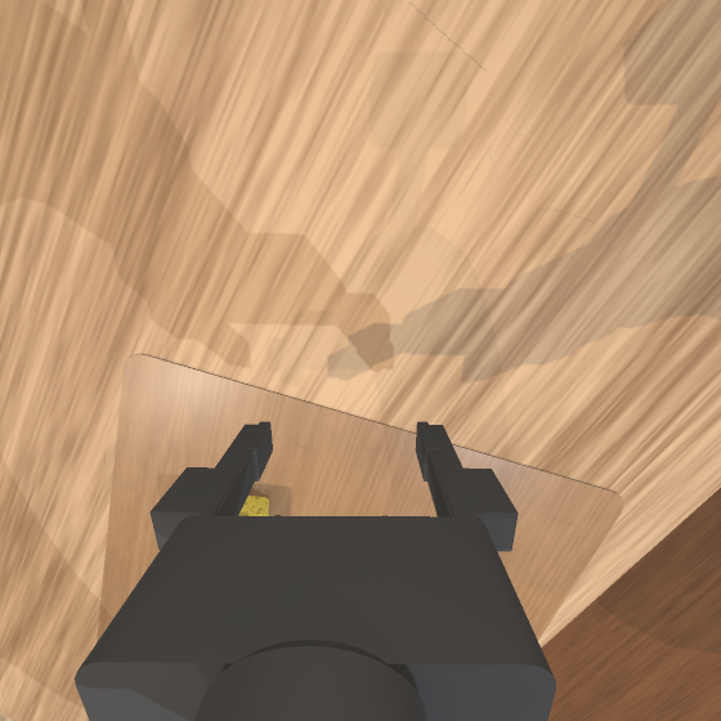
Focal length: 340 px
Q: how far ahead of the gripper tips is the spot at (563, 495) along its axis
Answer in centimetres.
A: 5.0 centimetres
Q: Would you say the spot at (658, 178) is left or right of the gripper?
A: Right
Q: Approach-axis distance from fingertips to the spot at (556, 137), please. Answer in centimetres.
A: 5.7 centimetres
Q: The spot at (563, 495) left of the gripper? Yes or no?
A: No
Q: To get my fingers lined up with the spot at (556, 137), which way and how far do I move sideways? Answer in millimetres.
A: Right 115 millimetres
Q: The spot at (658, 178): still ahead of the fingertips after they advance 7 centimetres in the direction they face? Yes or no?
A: No
